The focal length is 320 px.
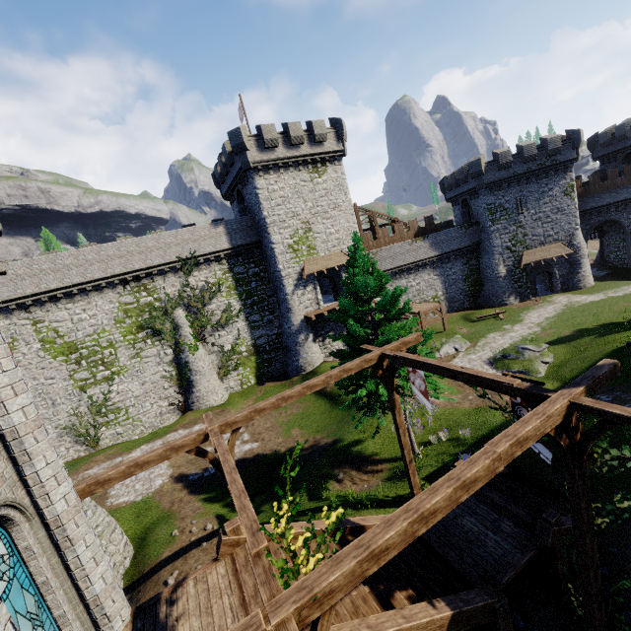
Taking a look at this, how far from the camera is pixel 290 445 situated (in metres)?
20.8

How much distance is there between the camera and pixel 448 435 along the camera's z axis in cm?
1639

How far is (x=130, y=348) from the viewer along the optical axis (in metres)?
27.3

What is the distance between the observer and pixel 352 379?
1402 cm

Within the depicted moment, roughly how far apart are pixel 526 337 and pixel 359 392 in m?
22.0

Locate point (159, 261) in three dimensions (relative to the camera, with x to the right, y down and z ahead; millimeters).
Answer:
(-13590, -4673, 27438)

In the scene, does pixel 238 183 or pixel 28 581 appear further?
pixel 238 183

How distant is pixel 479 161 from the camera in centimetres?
3422

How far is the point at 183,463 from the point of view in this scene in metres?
21.1

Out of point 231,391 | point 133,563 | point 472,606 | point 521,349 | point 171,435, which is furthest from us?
point 231,391

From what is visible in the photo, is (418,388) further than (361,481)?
No

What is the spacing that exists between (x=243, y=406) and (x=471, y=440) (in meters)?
19.4

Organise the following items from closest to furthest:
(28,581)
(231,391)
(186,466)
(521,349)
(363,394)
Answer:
(28,581), (363,394), (186,466), (521,349), (231,391)

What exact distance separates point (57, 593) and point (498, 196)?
1709 inches

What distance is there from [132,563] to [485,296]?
133 feet

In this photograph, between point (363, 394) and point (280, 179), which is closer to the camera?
point (363, 394)

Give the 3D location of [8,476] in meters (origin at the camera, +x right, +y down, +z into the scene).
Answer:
(-5.46, 2.87, 5.61)

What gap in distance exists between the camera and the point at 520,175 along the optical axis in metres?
34.8

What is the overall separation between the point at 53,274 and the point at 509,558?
104ft

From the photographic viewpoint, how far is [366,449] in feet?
57.1

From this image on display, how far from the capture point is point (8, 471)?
566 centimetres

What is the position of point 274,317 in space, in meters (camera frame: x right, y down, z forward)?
(-4.25, 0.26, 32.75)

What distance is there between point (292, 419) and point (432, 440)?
1124cm
